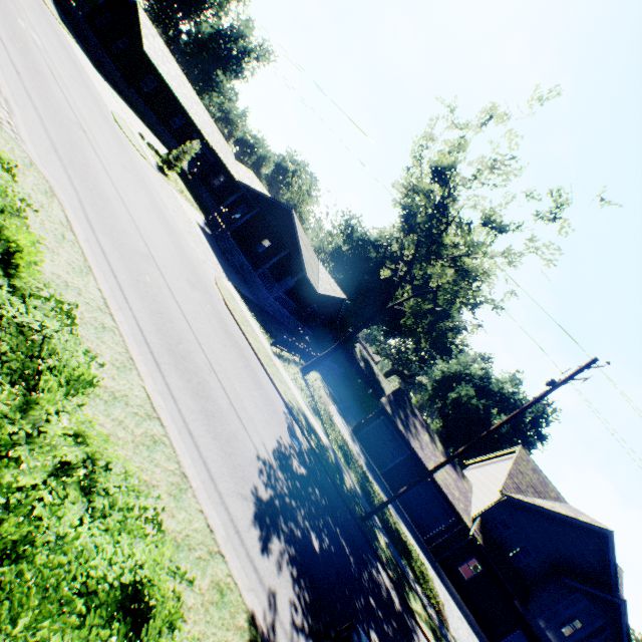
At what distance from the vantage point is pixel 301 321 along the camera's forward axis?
34500mm

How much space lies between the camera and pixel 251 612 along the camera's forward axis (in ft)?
17.7

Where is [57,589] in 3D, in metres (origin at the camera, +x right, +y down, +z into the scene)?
(-1.53, 1.56, 1.87)

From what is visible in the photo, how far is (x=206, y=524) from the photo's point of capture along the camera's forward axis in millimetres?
5746

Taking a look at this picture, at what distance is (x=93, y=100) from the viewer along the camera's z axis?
19.5m

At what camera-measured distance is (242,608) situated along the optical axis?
5281 millimetres

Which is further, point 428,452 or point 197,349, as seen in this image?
point 428,452

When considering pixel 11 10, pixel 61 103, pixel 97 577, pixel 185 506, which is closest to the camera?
pixel 97 577

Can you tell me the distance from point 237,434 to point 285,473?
2376 millimetres

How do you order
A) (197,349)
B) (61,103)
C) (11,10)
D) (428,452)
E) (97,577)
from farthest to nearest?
(428,452), (11,10), (61,103), (197,349), (97,577)

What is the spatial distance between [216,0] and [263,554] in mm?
112871

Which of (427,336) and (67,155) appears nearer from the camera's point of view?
(67,155)

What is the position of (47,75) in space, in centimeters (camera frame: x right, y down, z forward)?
(-1231, -1105, 1446)

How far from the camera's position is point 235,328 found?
51.3ft

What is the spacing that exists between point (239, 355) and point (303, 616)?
29.1 feet

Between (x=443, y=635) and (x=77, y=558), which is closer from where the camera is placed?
(x=77, y=558)

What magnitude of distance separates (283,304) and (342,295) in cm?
840

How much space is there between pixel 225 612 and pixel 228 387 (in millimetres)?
6235

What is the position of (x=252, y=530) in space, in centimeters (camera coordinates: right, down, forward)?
(-150, 455, 699)

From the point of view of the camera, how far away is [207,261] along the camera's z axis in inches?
750

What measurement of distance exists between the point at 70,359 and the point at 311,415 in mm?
15438

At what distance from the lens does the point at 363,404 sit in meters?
49.5

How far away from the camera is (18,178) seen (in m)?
7.35
